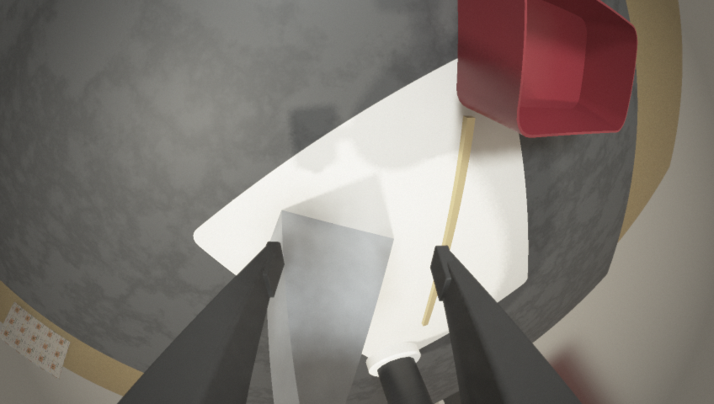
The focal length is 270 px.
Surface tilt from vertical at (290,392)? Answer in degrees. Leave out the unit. 0
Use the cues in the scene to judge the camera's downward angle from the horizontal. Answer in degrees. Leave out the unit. 54
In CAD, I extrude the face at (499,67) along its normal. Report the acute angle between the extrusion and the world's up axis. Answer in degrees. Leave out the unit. 90
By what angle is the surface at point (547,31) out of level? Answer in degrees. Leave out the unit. 0
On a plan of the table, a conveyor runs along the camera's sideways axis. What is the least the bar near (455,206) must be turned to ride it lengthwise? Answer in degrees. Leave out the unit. 88
